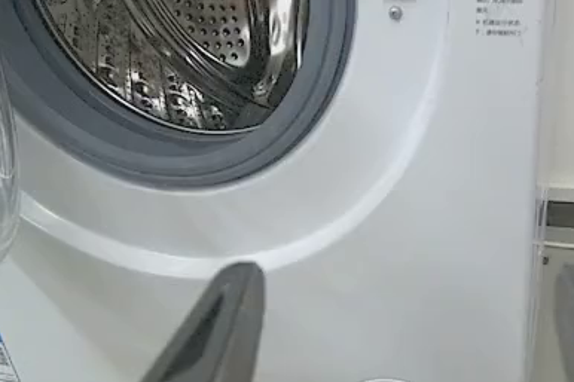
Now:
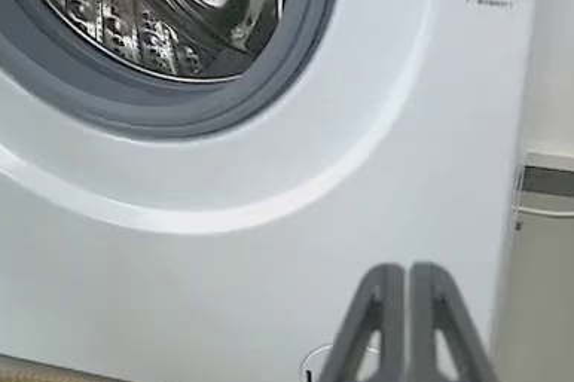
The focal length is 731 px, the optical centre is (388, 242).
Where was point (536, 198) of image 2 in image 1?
[561, 232]
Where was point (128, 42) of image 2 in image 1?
[156, 104]
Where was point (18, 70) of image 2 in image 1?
[55, 132]
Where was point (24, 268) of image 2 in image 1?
[64, 323]
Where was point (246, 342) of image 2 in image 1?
out of view
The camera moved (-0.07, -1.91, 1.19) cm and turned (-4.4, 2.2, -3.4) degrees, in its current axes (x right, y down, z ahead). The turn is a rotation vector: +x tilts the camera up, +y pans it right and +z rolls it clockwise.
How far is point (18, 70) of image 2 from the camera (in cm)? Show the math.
In image 1: (55, 132)
Lens distortion: small
Without the rotation = (55, 132) rotated by (4.4, -2.2, 3.4) degrees = (24, 50)
Disparity in y = 50 − 70 = -20 px
Pixels from centre = 50 − 242 = -192 px
Depth = (focal length × move down − pixels from centre × move ahead) ÷ disparity = (731 × (-1.91) − (-192) × 1.19) ÷ (-20) = (-1396.21 − (-228.48)) ÷ (-20) = -1167.73 ÷ (-20) = 58.4 cm
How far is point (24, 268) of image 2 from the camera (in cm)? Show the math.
In image 1: (64, 323)
Lens distortion: small
Without the rotation = (64, 323) rotated by (4.4, -2.2, 3.4) degrees = (29, 247)
Disparity in y = 247 − 268 = -21 px
Pixels from centre = 247 − 242 = 5 px
Depth = (focal length × move down − pixels from centre × move ahead) ÷ disparity = (731 × (-1.91) − 5 × 1.19) ÷ (-21) = (-1396.21 − 5.95) ÷ (-21) = -1402.16 ÷ (-21) = 66.8 cm
